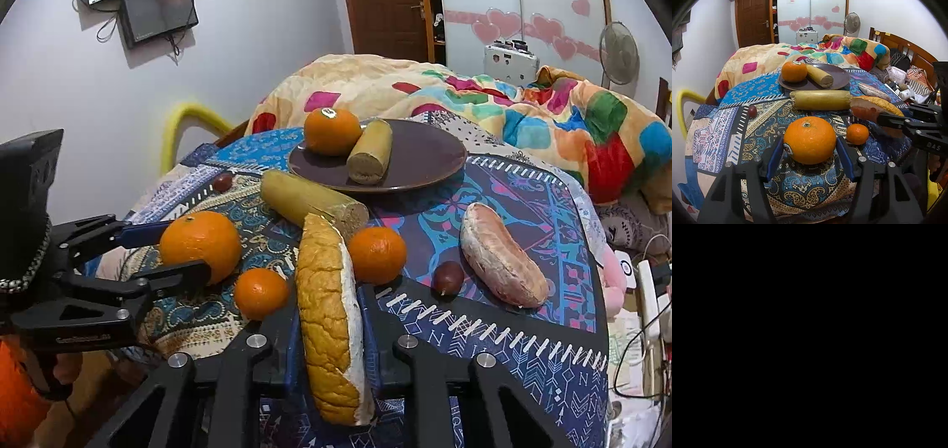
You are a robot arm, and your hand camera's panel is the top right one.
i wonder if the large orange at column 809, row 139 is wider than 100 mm No
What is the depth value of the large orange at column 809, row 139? Around 99 mm
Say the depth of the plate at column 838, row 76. Around 290 mm
